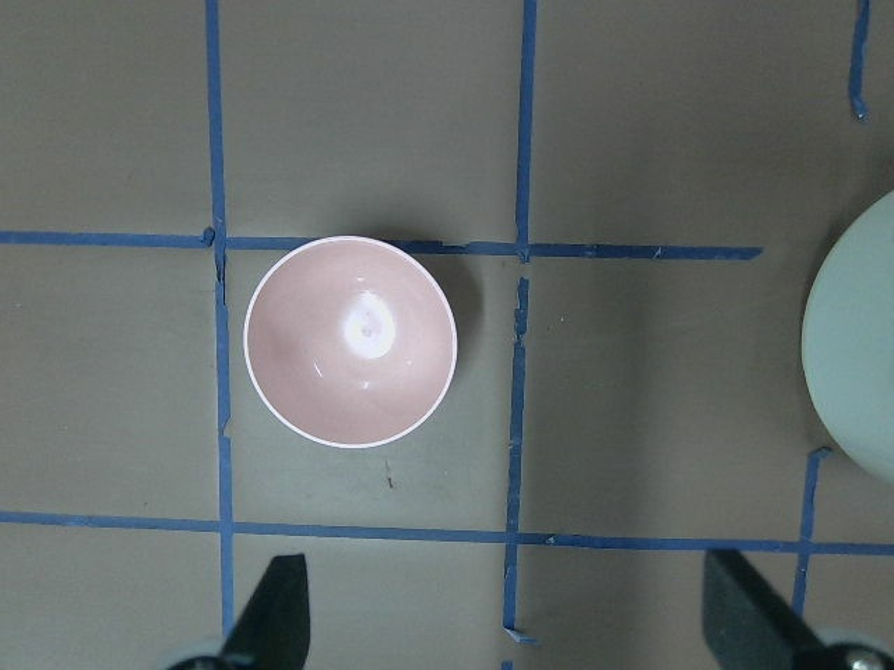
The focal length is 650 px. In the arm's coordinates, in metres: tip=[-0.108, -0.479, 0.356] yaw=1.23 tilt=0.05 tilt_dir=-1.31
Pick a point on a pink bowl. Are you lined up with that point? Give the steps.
Pink bowl: pixel (349, 338)
Going straight down, the gripper lands at: (484, 348)
Gap right in the image ≈ -0.108 m
Gap up in the image ≈ 0.011 m
Image right, in the arm's axes = (cos(yaw), sin(yaw)) = (cos(1.23), sin(1.23)) = (0.334, 0.942)
Image up, in the arm's axes = (-sin(yaw), cos(yaw)) = (-0.942, 0.334)
Move = gap right · image right + gap up · image up = -0.108 · (0.334, 0.942) + 0.011 · (-0.942, 0.334) = (-0.046, -0.098) m
New position = tip + move = (-0.108, -0.479) + (-0.046, -0.098) = (-0.154, -0.577) m
Length of the move = √((-0.046)² + (-0.098)²) = 0.108 m
Lined up (within 0.02 m)? 0.108 ≥ 0.02, so no
